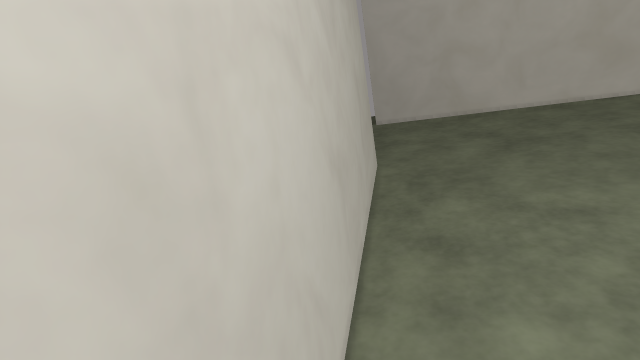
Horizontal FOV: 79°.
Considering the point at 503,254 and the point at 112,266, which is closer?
the point at 112,266

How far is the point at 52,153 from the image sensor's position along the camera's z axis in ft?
1.044

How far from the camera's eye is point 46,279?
30.4cm

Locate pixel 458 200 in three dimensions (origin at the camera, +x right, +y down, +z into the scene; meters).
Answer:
(0.773, 0.114, 2.170)

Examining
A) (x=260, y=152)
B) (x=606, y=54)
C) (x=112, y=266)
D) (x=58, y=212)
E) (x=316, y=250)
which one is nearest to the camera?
(x=58, y=212)

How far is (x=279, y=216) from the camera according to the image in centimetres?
81.3

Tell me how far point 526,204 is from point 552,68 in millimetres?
2062

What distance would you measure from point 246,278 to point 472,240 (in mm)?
1421

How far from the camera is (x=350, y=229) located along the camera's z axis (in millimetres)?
1597

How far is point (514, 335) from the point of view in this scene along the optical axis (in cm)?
126.1

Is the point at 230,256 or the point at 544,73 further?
the point at 544,73

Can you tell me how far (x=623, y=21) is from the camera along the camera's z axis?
3196 mm

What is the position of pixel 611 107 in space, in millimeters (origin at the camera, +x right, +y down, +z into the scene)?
(2386, -593, 3181)

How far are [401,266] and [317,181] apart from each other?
0.767 m

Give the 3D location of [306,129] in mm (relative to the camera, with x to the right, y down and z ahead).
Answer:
(-37, -140, 1074)

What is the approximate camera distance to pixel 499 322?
4.334ft

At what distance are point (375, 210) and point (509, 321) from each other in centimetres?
101.7

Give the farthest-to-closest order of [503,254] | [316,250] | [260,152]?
1. [503,254]
2. [316,250]
3. [260,152]

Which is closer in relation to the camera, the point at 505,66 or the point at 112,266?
the point at 112,266

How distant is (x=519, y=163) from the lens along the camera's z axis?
248.4 centimetres

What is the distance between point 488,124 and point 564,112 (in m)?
0.624

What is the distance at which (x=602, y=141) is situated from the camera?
2.577 meters

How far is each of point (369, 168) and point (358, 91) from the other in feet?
1.581
